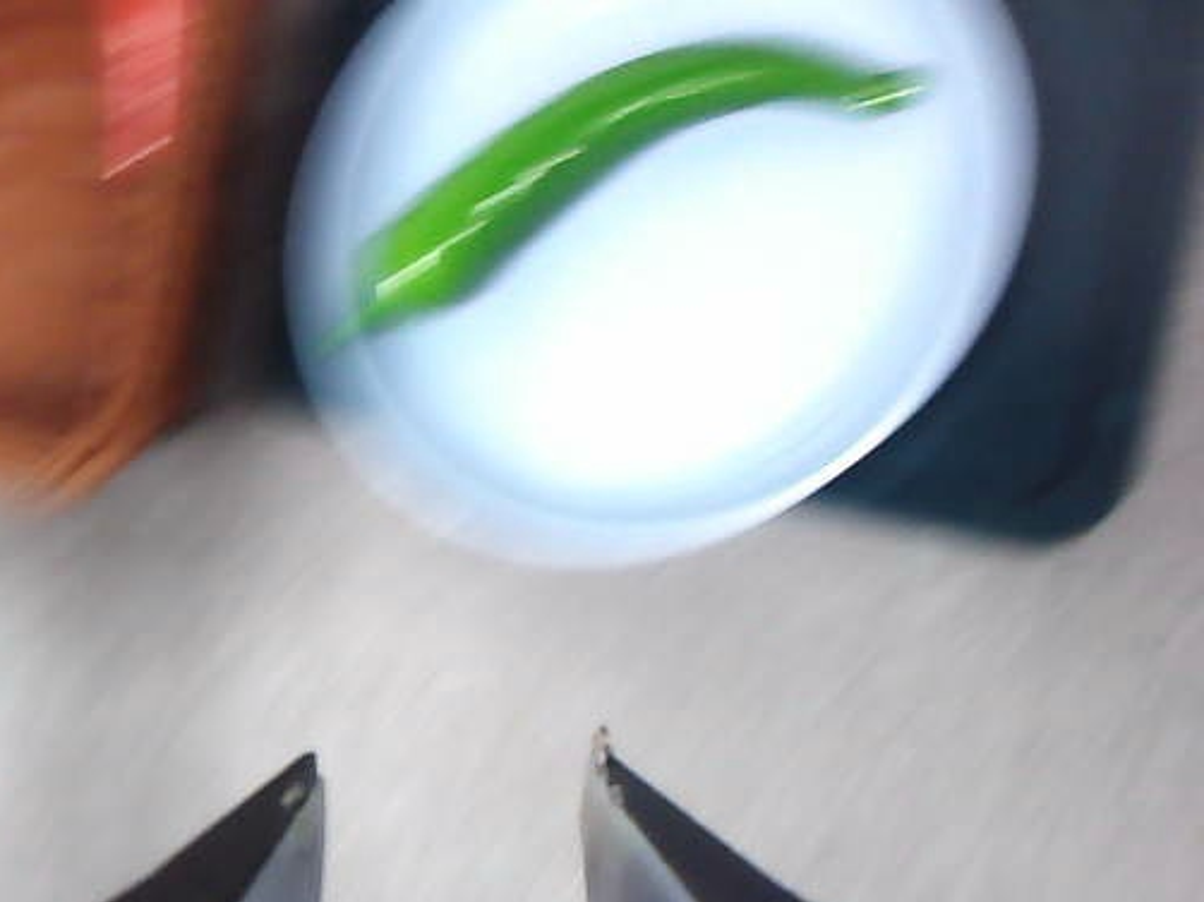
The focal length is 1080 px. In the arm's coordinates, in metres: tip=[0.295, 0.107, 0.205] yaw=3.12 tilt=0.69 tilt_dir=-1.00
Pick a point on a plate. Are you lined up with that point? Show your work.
Plate: pixel (742, 310)
Going straight down, the gripper lands at: (757, 803)
Gap right in the image ≈ 0.005 m
Gap up in the image ≈ 0.137 m
Image right, in the arm's axes = (cos(yaw), sin(yaw)) = (cos(3.12), sin(3.12)) = (-1.000, 0.022)
Image up, in the arm's axes = (-sin(yaw), cos(yaw)) = (-0.022, -1.000)
Move = gap right · image right + gap up · image up = 0.005 · (-1.000, 0.022) + 0.137 · (-0.022, -1.000) = (-0.008, -0.137) m
New position = tip + move = (0.295, 0.107) + (-0.008, -0.137) = (0.287, -0.030) m
Length of the move = √((-0.008)² + (-0.137)²) = 0.137 m
Lined up (within 0.02 m)? 0.137 ≥ 0.02, so no
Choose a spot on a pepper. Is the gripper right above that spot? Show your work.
Pepper: pixel (466, 226)
Going straight down, the gripper lands at: (757, 803)
Gap right in the image ≈ -0.069 m
Gap up in the image ≈ 0.166 m
Image right, in the arm's axes = (cos(yaw), sin(yaw)) = (cos(3.12), sin(3.12)) = (-1.000, 0.022)
Image up, in the arm's axes = (-sin(yaw), cos(yaw)) = (-0.022, -1.000)
Move = gap right · image right + gap up · image up = -0.069 · (-1.000, 0.022) + 0.166 · (-0.022, -1.000) = (0.065, -0.168) m
New position = tip + move = (0.295, 0.107) + (0.065, -0.168) = (0.360, -0.061) m
Length of the move = √(0.065² + (-0.168)²) = 0.180 m
Lined up (within 0.02 m)? 0.180 ≥ 0.02, so no
